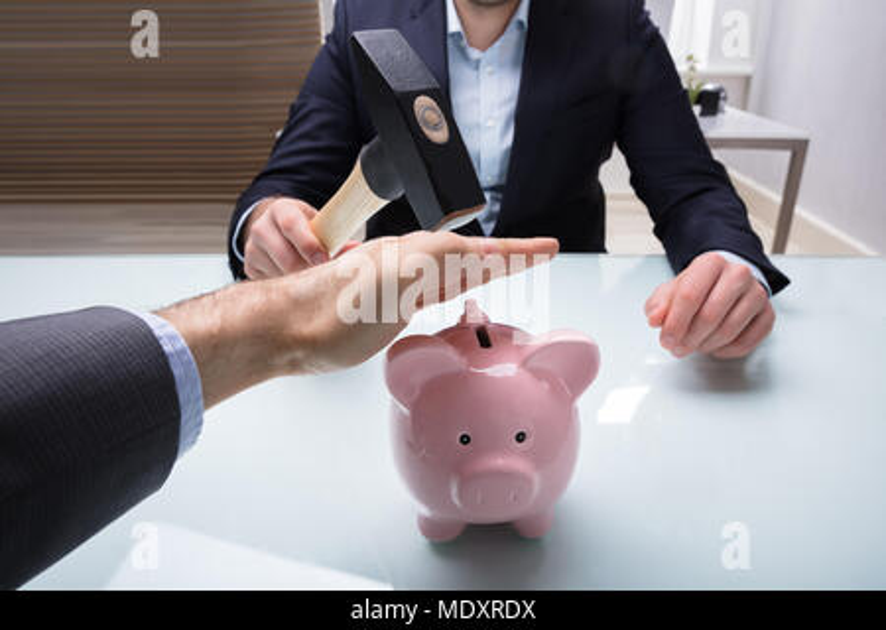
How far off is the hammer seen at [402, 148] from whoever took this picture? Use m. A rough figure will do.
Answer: 0.69m
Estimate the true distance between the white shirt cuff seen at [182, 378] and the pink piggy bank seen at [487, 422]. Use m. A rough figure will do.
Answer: 0.18m
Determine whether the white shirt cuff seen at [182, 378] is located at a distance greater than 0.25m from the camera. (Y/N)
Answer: Y
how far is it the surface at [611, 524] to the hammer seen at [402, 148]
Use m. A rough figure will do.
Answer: 0.30m
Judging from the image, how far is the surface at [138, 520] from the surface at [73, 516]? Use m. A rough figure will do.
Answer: 0.12m
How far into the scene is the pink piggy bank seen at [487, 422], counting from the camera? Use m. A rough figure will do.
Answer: 0.56m
